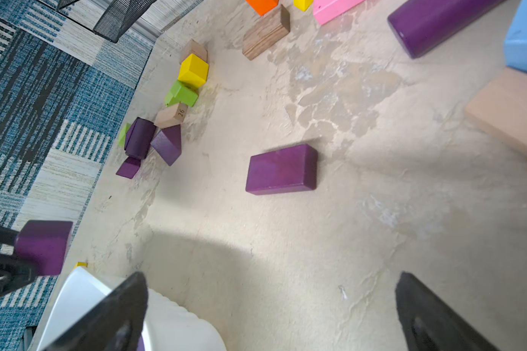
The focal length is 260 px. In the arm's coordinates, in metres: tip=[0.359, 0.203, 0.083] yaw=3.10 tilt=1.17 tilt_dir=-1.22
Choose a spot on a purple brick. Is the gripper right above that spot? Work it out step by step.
Purple brick: pixel (43, 238)
Spot straight below the gripper: (359, 298)
Offset right in the picture ≈ -0.184 m
Offset up in the picture ≈ 0.036 m
Picture right, in the arm's axes = (cos(yaw), sin(yaw)) = (cos(3.10), sin(3.10)) = (-0.999, 0.042)
Picture up, in the arm's axes = (-sin(yaw), cos(yaw)) = (-0.042, -0.999)
Move = offset right × picture right + offset up × picture up = -0.184 × (-0.999, 0.042) + 0.036 × (-0.042, -0.999) = (0.182, -0.044) m
Goal = tip + move = (0.359, 0.203) + (0.182, -0.044) = (0.541, 0.159) m
Length of the move = √(0.182² + (-0.044)²) = 0.187 m
Lined up (within 0.02 m)? 0.187 ≥ 0.02, so no
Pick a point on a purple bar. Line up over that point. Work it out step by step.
Purple bar: pixel (282, 170)
Spot straight below the gripper: (359, 298)
Offset right in the picture ≈ -0.037 m
Offset up in the picture ≈ 0.078 m
Picture right, in the arm's axes = (cos(yaw), sin(yaw)) = (cos(3.10), sin(3.10)) = (-0.999, 0.042)
Picture up, in the arm's axes = (-sin(yaw), cos(yaw)) = (-0.042, -0.999)
Move = offset right × picture right + offset up × picture up = -0.037 × (-0.999, 0.042) + 0.078 × (-0.042, -0.999) = (0.034, -0.079) m
Goal = tip + move = (0.359, 0.203) + (0.034, -0.079) = (0.393, 0.124) m
Length of the move = √(0.034² + (-0.079)²) = 0.086 m
Lined up to begin with (within 0.02 m)? 0.086 ≥ 0.02, so no
